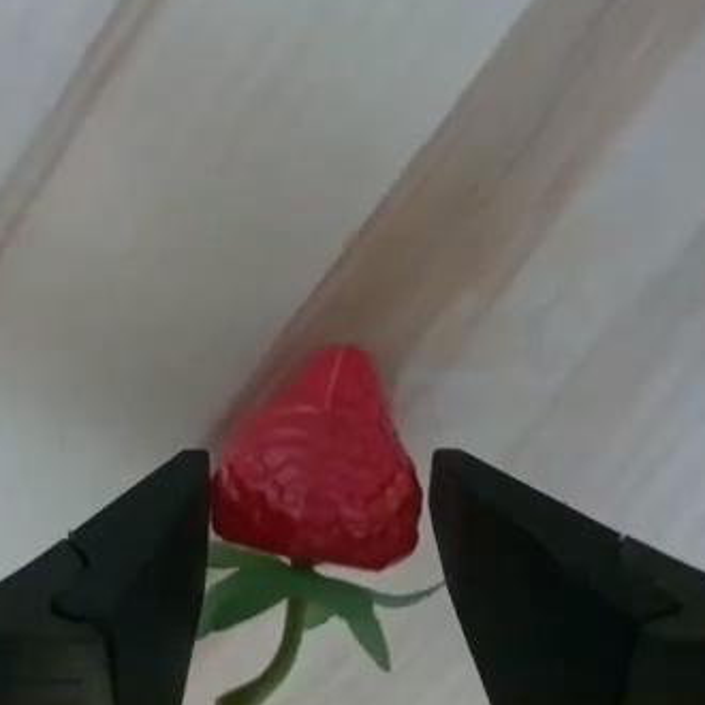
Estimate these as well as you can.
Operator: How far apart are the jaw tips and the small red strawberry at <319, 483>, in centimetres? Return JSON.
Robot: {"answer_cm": 1.7}
